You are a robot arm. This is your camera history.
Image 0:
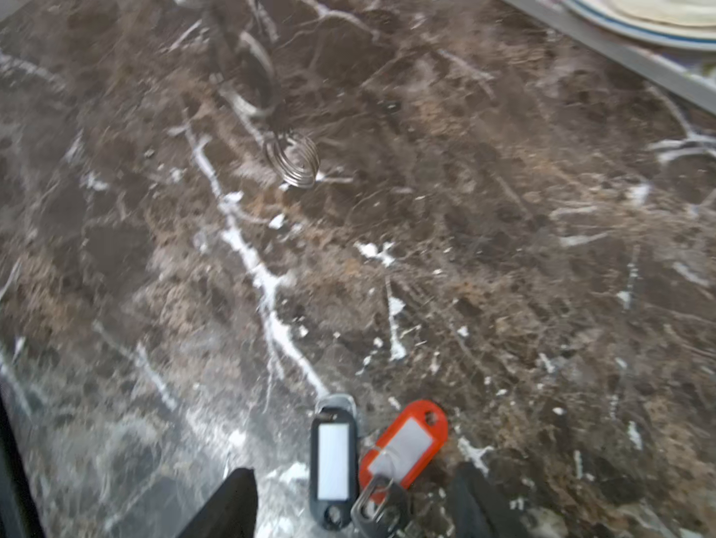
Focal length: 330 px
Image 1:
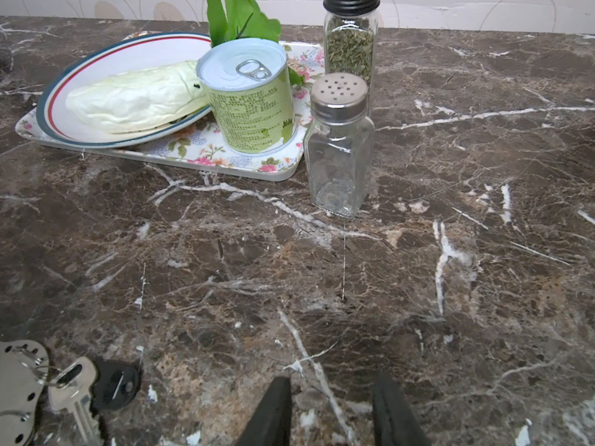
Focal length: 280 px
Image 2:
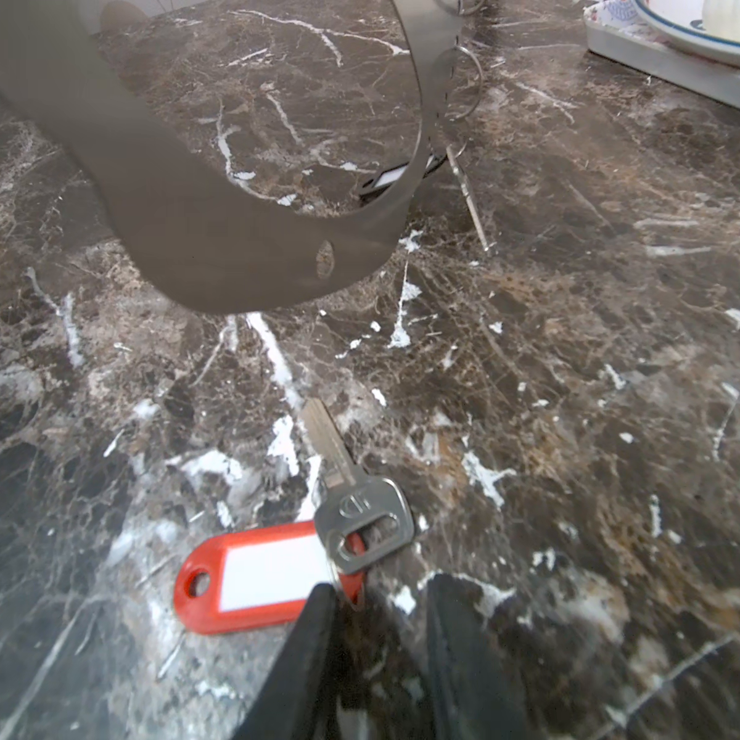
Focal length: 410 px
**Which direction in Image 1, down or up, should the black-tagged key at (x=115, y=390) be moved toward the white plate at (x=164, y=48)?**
up

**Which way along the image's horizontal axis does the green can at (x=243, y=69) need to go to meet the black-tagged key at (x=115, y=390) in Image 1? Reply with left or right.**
left

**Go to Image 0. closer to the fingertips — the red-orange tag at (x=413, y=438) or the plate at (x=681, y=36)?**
the red-orange tag

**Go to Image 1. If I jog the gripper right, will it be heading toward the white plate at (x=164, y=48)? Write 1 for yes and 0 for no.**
0

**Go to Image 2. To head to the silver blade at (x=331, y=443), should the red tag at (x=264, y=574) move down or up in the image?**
up

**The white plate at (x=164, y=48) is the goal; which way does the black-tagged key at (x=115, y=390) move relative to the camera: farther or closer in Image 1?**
farther

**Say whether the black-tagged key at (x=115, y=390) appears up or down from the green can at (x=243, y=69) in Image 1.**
down

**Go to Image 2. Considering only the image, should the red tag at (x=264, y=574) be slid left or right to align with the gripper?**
right

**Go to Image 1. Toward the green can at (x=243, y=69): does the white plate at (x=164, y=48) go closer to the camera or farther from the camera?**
closer

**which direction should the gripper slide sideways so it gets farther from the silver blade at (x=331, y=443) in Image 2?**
right

